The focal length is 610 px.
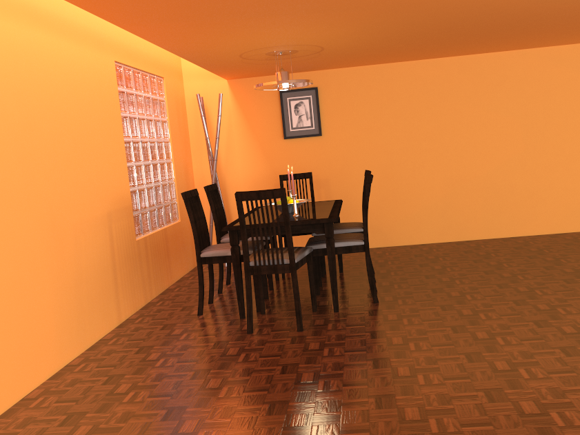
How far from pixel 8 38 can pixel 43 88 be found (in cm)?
34

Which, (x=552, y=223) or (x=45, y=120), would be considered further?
(x=552, y=223)

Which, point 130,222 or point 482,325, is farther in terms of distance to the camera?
point 130,222

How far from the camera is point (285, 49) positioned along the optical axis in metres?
4.36

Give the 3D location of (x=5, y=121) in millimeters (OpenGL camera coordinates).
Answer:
(-1306, 441, -2844)

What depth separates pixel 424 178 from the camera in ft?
18.7

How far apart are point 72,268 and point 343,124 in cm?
311

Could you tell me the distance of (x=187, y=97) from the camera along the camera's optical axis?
5856 millimetres

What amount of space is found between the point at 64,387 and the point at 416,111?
3952 millimetres

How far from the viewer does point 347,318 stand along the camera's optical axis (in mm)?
3543

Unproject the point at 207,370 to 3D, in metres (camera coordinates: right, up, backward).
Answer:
(-0.39, -0.73, -2.93)

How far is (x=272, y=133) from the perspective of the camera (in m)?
5.81

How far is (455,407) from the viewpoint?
2253 mm

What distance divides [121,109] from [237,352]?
206cm

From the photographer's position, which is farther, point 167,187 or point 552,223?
point 552,223

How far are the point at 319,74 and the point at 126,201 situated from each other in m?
2.38

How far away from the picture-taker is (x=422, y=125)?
18.5 feet

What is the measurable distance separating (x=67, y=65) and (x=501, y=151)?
385 cm

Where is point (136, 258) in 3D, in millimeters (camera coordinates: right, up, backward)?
(-1069, -283, -4301)

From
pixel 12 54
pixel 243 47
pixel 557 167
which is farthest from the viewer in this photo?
pixel 557 167

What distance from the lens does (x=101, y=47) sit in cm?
399

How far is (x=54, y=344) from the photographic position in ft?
10.3

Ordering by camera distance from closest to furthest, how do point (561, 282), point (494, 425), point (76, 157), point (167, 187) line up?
point (494, 425)
point (76, 157)
point (561, 282)
point (167, 187)
